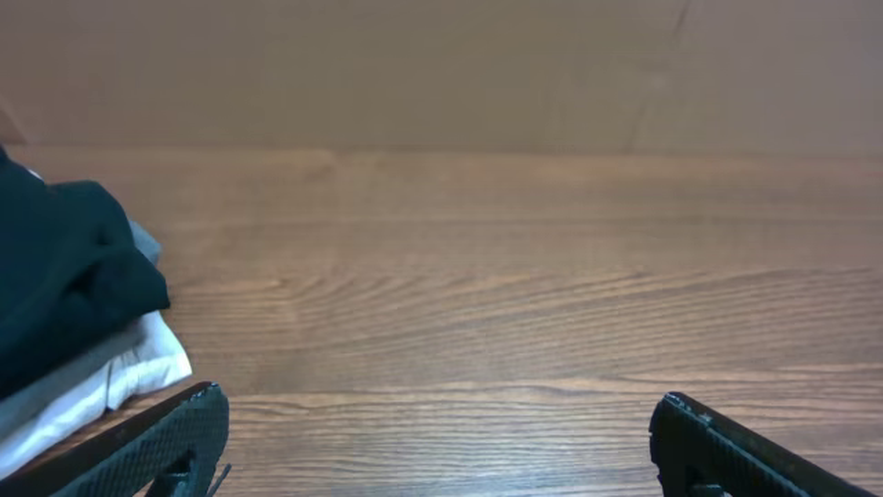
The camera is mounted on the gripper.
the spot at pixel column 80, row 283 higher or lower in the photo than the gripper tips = higher
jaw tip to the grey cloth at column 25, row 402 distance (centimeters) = 30
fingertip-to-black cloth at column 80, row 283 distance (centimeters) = 26
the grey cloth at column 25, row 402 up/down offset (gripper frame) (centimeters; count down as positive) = 12
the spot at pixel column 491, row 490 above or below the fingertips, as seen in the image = below
